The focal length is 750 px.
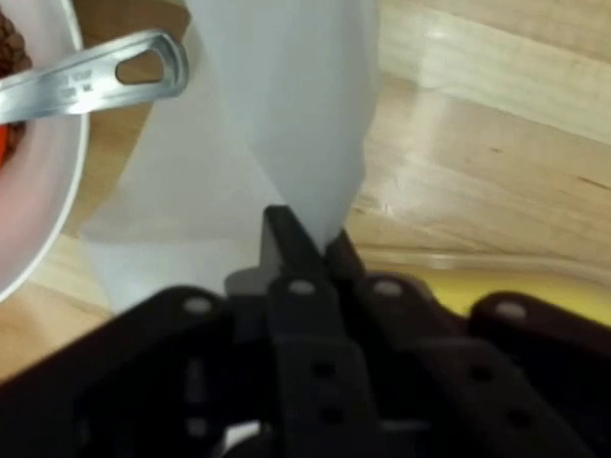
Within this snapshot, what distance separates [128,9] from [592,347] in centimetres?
21.2

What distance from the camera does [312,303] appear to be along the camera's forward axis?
120 mm

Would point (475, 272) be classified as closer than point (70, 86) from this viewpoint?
No

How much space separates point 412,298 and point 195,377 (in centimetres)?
3.8

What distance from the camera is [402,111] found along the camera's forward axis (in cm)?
28.5

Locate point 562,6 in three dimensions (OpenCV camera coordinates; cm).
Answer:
(8.7, -7.7, 27.3)

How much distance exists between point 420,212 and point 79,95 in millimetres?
145

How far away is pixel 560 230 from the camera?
301mm

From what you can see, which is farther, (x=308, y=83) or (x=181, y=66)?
(x=181, y=66)

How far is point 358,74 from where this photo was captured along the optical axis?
0.562 ft

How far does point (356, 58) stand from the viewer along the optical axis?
0.560ft

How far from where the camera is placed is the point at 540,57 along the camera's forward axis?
10.98 inches

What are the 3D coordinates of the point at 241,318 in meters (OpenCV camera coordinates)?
(-0.011, 0.015, 0.124)

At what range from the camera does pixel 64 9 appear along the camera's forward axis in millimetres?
203

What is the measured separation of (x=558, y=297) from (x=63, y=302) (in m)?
0.196

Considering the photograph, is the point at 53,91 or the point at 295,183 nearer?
the point at 295,183

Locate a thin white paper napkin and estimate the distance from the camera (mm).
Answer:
[283,7], 166 mm

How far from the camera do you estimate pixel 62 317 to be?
31.6cm
